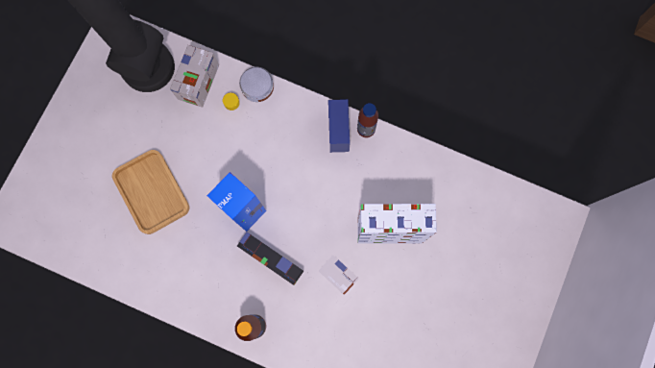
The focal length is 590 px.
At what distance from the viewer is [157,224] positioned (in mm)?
1470

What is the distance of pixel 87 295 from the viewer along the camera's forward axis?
6.961 feet

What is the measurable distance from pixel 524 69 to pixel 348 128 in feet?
3.759

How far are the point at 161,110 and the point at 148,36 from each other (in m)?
0.196

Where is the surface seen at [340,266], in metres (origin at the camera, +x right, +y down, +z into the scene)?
(0.032, 0.202, 1.445)

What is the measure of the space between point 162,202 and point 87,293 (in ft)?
2.793

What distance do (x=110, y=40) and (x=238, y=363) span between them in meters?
1.213

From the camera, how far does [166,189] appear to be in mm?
1488

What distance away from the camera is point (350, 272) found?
144.1 cm

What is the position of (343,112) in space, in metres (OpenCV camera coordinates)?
(0.039, -0.173, 1.442)

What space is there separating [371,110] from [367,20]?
3.503 ft

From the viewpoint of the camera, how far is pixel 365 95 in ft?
7.422

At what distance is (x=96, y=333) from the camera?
6.869ft

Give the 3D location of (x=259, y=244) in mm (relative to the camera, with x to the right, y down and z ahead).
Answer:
(-162, 145, 1424)

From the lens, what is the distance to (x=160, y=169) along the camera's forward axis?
4.917 ft

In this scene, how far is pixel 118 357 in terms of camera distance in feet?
6.810

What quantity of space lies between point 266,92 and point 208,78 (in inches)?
5.90

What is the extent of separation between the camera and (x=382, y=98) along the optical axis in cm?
225.9
